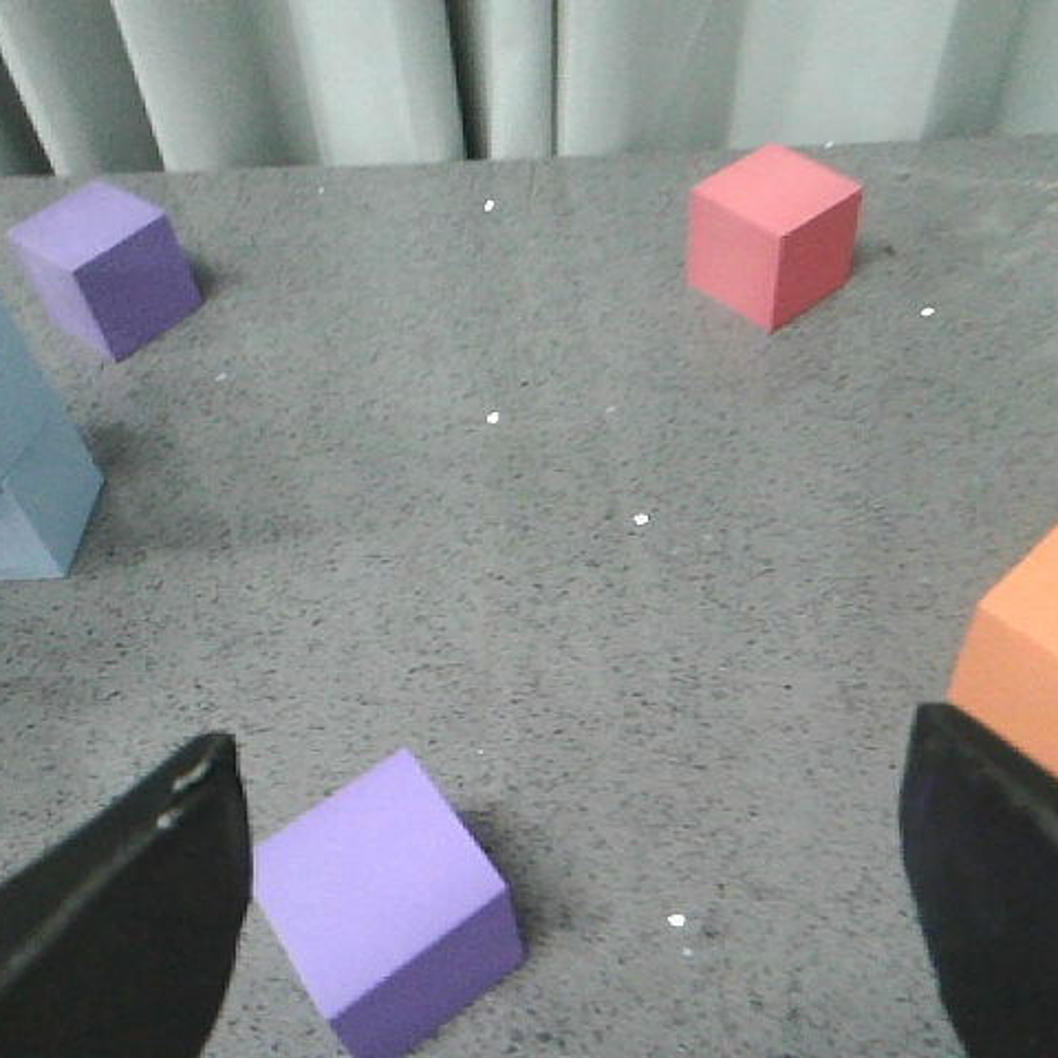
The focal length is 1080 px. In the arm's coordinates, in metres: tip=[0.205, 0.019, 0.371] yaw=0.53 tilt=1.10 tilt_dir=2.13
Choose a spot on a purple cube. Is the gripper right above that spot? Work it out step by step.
Purple cube: pixel (389, 900)
Going straight down, the gripper lands: below the picture
Offset right in the picture ≈ -0.073 m
Offset up in the picture ≈ 0.074 m
Picture right, in the arm's axes = (cos(yaw), sin(yaw)) = (cos(0.53), sin(0.53)) = (0.863, 0.506)
Picture up, in the arm's axes = (-sin(yaw), cos(yaw)) = (-0.506, 0.863)
Move = offset right × picture right + offset up × picture up = -0.073 × (0.863, 0.506) + 0.074 × (-0.506, 0.863) = (-0.100, 0.027) m
Goal = tip + move = (0.205, 0.019) + (-0.100, 0.027) = (0.105, 0.046) m
Distance to move = √((-0.100)² + 0.027²) = 0.104 m
Lined up (within 0.02 m)? 0.104 ≥ 0.02, so no
